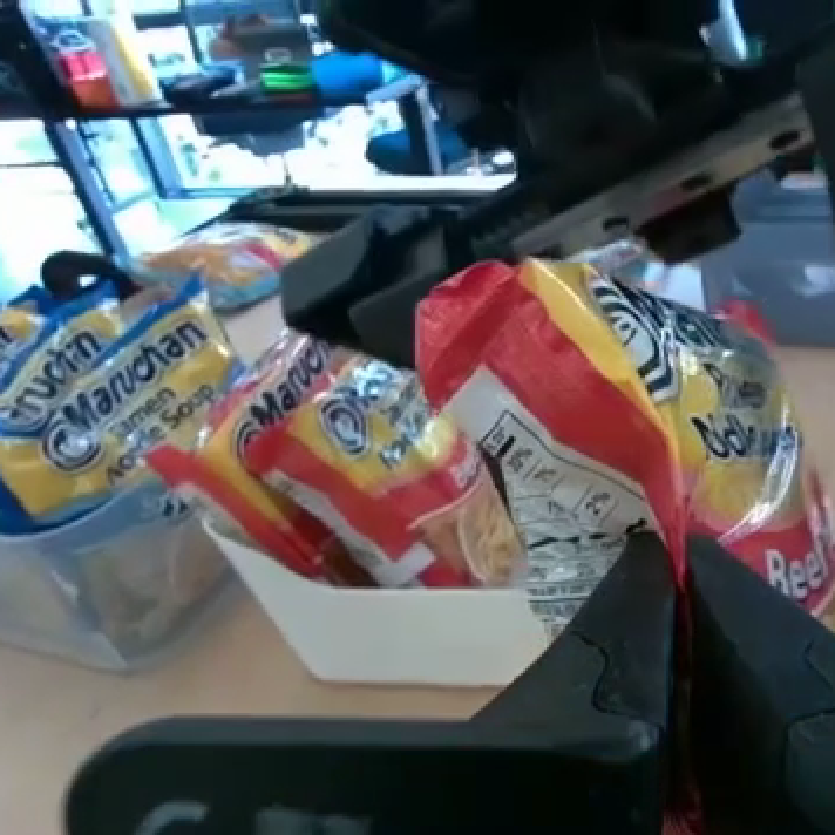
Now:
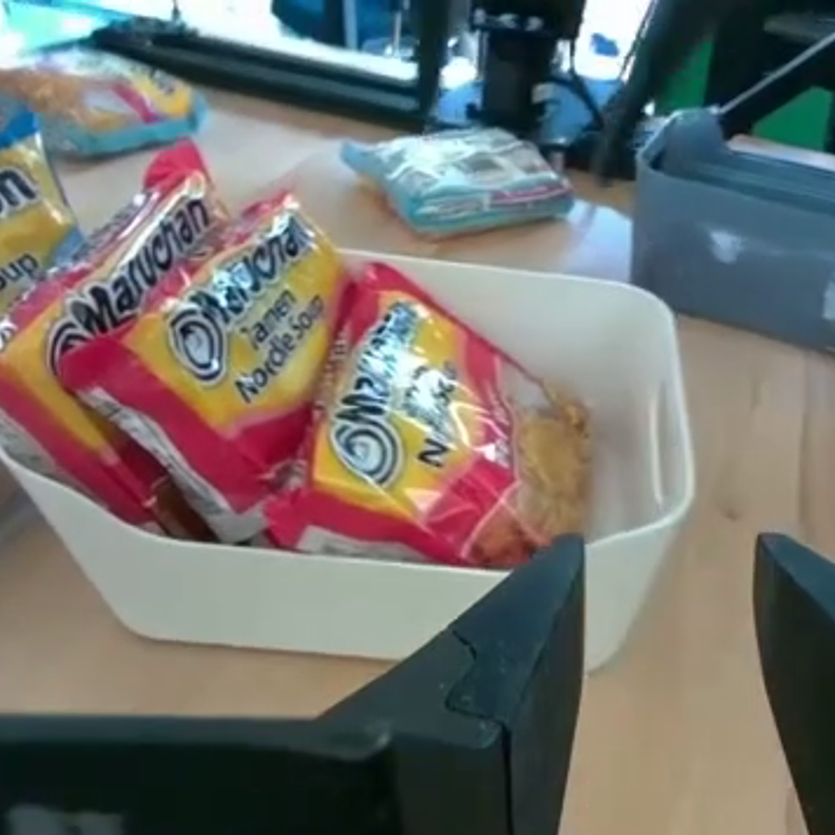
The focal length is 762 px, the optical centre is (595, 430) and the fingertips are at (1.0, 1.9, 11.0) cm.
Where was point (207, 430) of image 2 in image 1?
[361, 494]
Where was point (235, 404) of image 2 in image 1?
[380, 471]
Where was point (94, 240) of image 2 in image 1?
[259, 360]
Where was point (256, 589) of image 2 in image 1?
[414, 626]
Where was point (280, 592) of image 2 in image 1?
[433, 626]
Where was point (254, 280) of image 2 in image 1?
[386, 372]
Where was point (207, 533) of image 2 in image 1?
[370, 582]
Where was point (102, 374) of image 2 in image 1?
[276, 458]
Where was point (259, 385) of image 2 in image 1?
[398, 454]
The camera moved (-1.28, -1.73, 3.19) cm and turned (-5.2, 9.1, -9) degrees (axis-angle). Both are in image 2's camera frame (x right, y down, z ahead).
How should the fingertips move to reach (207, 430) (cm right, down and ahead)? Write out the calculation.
Same point in image 1: (361, 494)
Lens distortion: small
With the camera's turn undone = (361, 494) rotated by (5.2, -9.1, 9) degrees = (219, 377)
Shift in y = 377 - 430 = -53 px
Pixels from centre = 377 - 430 = -53 px
Depth = (focal length * move down - pixels from centre * move ahead) / shift = (762 * (-1.73) - (-53) * 3.19) / (-53) = (-1318.26 - (-169.07)) / (-53) = -1149.19 / (-53) = 21.7 cm
Right of the camera = (x - centre x) * depth / focal length = (207 - 595) * 21.7 / 762 = -11.0 cm
Down from the camera = (y - centre y) * depth / focal length = (430 - 430) * 21.7 / 762 = 0.0 cm
From the fingertips = (right, down, depth) - fingertips = (-11.0, 0.0, 21.7) - (1.0, 1.9, 11.0) = (-12.0, -1.9, 10.7) cm
Between the fingers? no
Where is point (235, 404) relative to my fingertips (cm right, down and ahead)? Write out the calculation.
Same point in image 1: (380, 471)
Lens distortion: small
With the camera's turn undone = (380, 471) rotated by (5.2, -9.1, 9) degrees = (244, 356)
Shift in y = 356 - 404 = -48 px
Pixels from centre = 356 - 430 = -74 px
Depth = (focal length * move down - pixels from centre * move ahead) / shift = (762 * (-1.73) - (-74) * 3.19) / (-48) = (-1318.26 - (-236.06)) / (-48) = -1082.2 / (-48) = 22.5 cm
Right of the camera = (x - centre x) * depth / focal length = (235 - 595) * 22.5 / 762 = -10.6 cm
Down from the camera = (y - centre y) * depth / focal length = (404 - 430) * 22.5 / 762 = -0.8 cm
From the fingertips = (right, down, depth) - fingertips = (-10.6, -0.8, 22.5) - (1.0, 1.9, 11.0) = (-11.6, -2.7, 11.5) cm
Between the fingers? no
